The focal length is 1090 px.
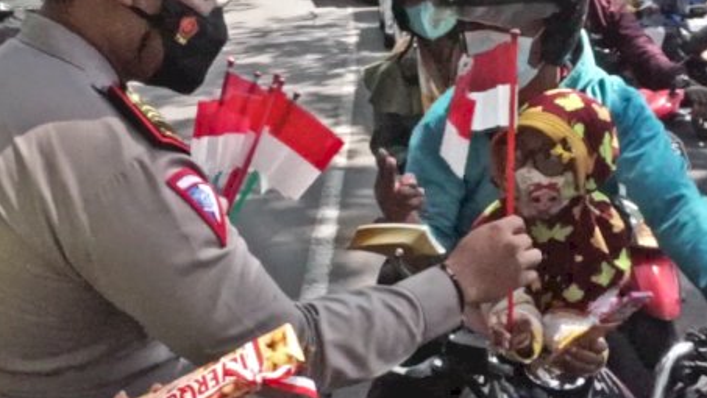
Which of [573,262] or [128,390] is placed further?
[573,262]

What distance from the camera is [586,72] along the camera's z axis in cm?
253

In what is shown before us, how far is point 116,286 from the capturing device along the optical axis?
52.0 inches

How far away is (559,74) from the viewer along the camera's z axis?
2.41 m

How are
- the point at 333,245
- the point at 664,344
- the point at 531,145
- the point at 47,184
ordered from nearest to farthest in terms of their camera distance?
the point at 47,184
the point at 531,145
the point at 664,344
the point at 333,245

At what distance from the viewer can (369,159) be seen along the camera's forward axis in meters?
8.75

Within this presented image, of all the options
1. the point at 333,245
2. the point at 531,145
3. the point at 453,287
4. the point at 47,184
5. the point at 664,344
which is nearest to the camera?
the point at 47,184

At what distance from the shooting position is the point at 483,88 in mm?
1761

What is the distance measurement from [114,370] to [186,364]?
11 centimetres

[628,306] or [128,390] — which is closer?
[128,390]

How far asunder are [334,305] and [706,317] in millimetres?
4082

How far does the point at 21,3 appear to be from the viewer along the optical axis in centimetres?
1170

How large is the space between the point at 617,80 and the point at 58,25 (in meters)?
1.47

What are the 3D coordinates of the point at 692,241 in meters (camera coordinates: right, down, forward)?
(0.67, 0.08, 2.20)

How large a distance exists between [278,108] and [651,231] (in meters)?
0.96

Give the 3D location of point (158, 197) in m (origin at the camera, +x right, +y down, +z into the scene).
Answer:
(-0.24, 0.00, 1.32)

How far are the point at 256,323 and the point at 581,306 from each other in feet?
2.84

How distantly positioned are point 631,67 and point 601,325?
5.06m

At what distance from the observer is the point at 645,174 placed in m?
2.29

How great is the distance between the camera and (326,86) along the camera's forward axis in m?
12.4

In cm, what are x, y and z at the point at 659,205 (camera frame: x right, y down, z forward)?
(63, 1, 227)

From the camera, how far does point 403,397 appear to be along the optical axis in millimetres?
2186

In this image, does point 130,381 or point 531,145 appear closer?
point 130,381
